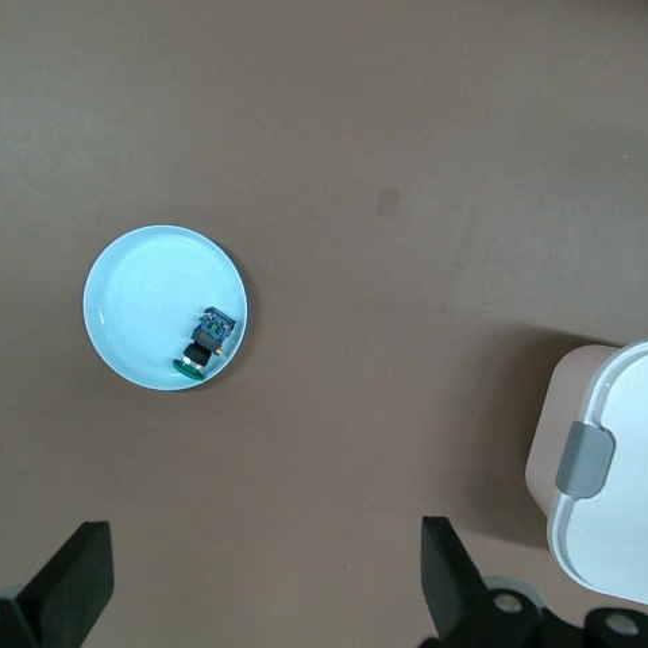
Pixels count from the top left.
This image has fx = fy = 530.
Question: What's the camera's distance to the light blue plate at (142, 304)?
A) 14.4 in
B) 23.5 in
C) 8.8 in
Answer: B

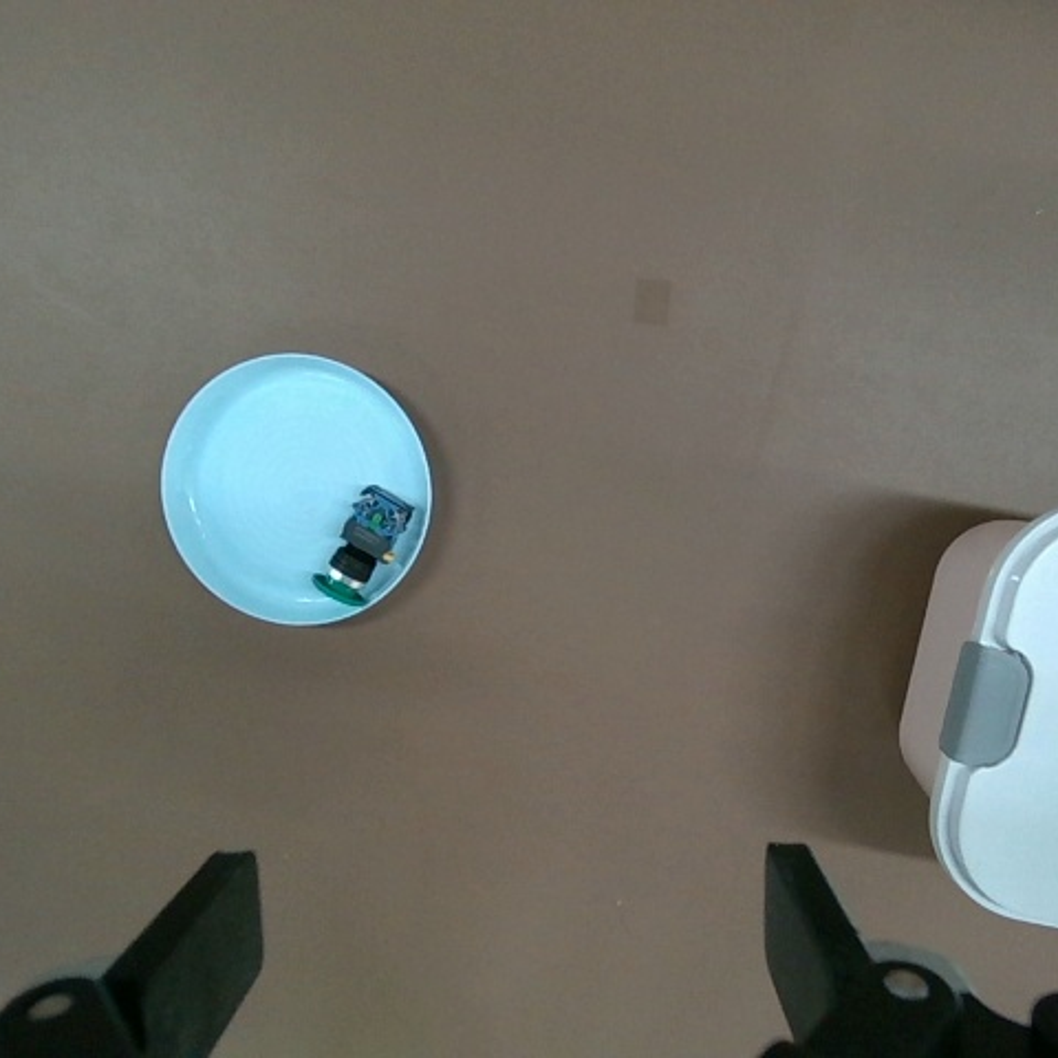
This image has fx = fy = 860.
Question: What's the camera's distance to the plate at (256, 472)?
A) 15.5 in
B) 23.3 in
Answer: B

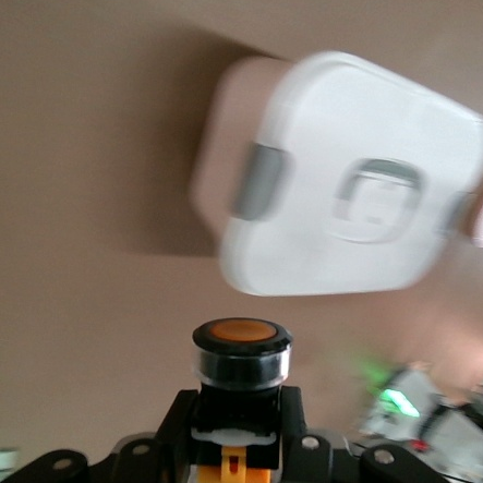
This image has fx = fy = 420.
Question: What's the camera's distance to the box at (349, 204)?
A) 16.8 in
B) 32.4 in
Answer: A

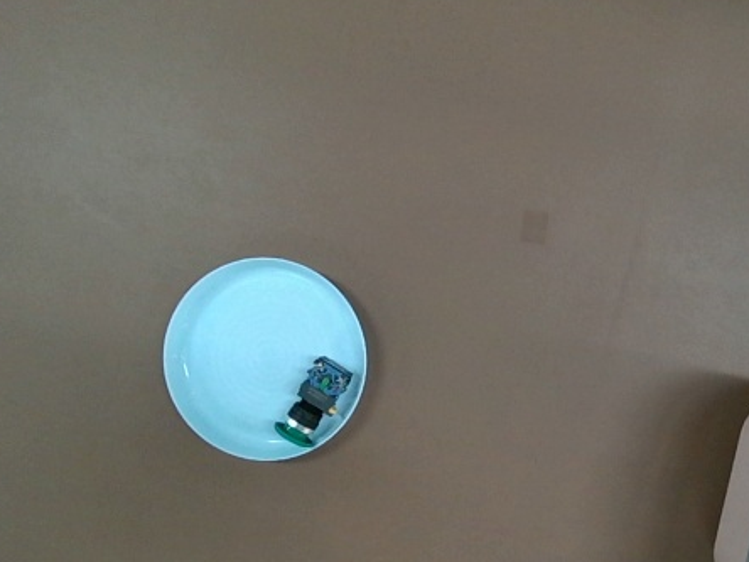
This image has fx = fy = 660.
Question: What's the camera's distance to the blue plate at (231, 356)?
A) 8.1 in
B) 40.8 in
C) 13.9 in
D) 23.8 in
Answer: D

